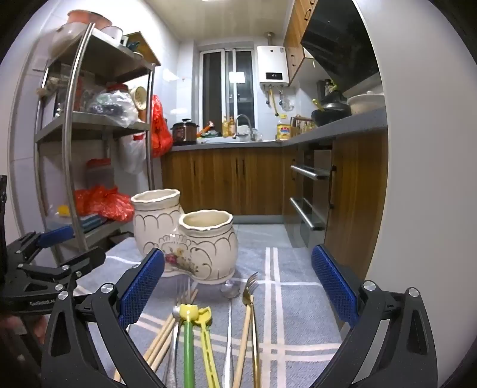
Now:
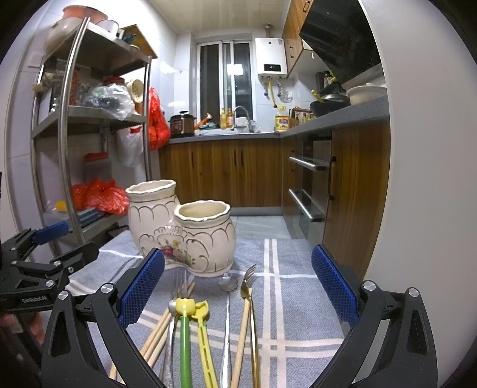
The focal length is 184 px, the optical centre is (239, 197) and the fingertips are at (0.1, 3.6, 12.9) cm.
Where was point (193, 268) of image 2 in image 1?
[197, 275]
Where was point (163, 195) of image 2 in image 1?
[168, 205]
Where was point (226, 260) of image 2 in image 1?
[228, 268]
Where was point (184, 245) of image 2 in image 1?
[188, 253]
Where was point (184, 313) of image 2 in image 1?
[188, 318]
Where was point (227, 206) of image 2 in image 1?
[230, 216]
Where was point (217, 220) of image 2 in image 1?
[220, 230]
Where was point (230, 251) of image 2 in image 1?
[232, 260]
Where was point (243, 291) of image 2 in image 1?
[244, 298]
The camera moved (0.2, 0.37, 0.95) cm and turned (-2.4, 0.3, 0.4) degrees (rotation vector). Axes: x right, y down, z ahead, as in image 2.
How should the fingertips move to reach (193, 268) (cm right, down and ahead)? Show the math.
Match in image 1: (197, 275)
Lens distortion: small
Without the rotation = (197, 275) rotated by (2.4, -0.3, -0.4) degrees = (197, 266)
Shift in x = 197 − 193 = 4 px, too small to triangulate
Depth ≈ 24.6 cm
Right of the camera ≈ -6.5 cm
Down from the camera ≈ 10.2 cm
Offset = (right, down, depth) − fingertips = (-6.5, 10.2, 24.6) − (0.1, 3.6, 12.9) = (-6.6, 6.6, 11.7) cm
Between the fingers? no
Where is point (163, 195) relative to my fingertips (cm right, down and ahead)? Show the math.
Match in image 1: (168, 205)
Lens distortion: small
Without the rotation = (168, 205) rotated by (2.4, -0.3, -0.4) degrees = (167, 198)
Shift in x = 167 − 163 = 4 px, too small to triangulate
Depth ≈ 24.5 cm
Right of the camera ≈ -10.6 cm
Down from the camera ≈ -0.2 cm
Offset = (right, down, depth) − fingertips = (-10.6, -0.2, 24.5) − (0.1, 3.6, 12.9) = (-10.7, -3.8, 11.6) cm
Between the fingers? no
